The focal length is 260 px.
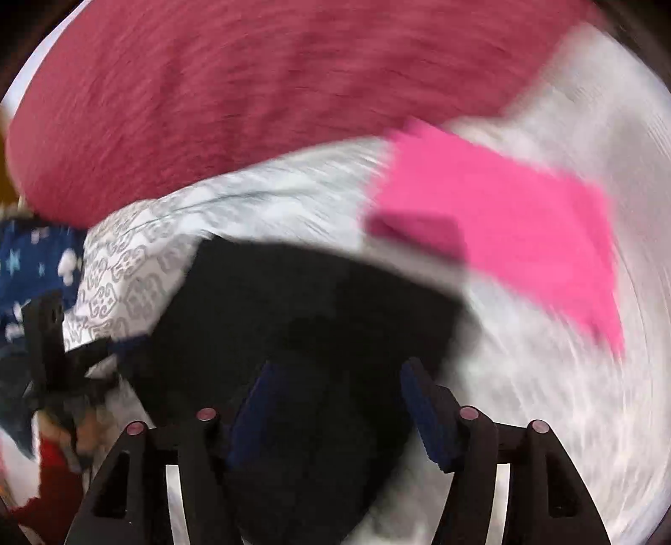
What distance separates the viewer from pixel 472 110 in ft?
0.84

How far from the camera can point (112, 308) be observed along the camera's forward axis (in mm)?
308

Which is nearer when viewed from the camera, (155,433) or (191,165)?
(155,433)

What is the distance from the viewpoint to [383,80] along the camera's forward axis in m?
0.24

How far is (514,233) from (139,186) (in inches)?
22.12

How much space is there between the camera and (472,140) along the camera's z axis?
27.7cm

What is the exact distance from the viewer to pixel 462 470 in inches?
1.88

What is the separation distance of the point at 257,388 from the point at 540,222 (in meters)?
0.30

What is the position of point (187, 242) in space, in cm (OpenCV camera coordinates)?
(-20.1, -4.3, 31.1)

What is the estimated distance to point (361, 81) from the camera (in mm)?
240

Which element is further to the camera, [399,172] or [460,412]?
[399,172]

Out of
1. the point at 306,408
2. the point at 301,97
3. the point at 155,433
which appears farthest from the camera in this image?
the point at 301,97

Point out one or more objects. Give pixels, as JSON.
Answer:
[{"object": "blue star-print fabric", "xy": [36, 260]}]

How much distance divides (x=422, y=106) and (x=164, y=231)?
401 mm

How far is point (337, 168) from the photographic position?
1.018 feet

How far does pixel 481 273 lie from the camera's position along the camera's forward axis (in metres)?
0.21

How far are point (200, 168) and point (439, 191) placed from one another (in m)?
0.33

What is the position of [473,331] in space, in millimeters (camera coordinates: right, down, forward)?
(121, 50, 200)
